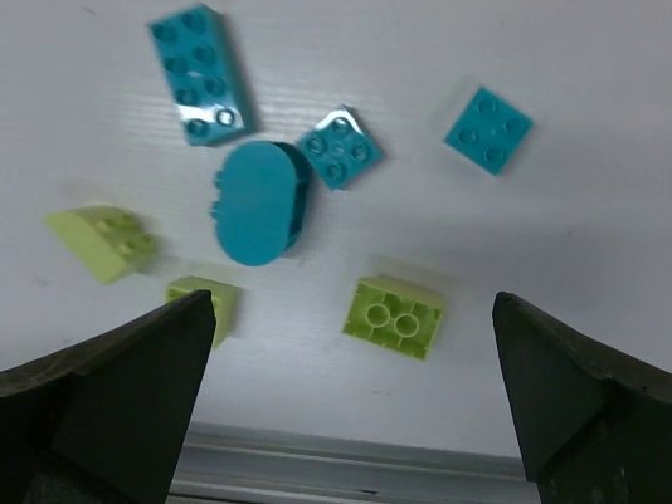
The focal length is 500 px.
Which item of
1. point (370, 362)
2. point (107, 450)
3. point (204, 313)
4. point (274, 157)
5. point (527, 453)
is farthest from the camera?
point (370, 362)

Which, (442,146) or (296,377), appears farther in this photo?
(296,377)

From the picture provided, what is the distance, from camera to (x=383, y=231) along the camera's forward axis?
269mm

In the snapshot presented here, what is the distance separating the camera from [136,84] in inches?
10.83

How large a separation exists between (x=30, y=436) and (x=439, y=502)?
0.971 feet

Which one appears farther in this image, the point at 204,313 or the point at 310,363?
the point at 310,363

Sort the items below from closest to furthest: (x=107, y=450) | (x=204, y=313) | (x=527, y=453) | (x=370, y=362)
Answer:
(x=107, y=450) < (x=527, y=453) < (x=204, y=313) < (x=370, y=362)

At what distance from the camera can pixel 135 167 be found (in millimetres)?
285

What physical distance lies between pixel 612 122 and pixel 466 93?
0.246 feet

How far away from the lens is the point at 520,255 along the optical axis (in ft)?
0.848

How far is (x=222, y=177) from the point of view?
0.246 meters

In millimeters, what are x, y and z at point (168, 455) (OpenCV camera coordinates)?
(-40, 49, 121)

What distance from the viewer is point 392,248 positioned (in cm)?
27.0

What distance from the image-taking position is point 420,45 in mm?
246

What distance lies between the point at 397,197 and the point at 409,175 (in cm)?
1.4

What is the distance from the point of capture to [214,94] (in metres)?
0.248

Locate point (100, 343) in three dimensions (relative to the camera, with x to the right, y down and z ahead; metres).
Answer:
(-0.048, 0.019, 0.104)

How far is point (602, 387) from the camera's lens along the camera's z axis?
0.253 ft

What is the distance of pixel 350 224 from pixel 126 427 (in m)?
0.184

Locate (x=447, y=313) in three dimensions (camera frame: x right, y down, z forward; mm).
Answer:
(62, 34, 272)

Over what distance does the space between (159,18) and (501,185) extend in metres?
0.202

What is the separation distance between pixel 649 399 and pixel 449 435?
0.775ft

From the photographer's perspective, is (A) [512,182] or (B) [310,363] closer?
(A) [512,182]
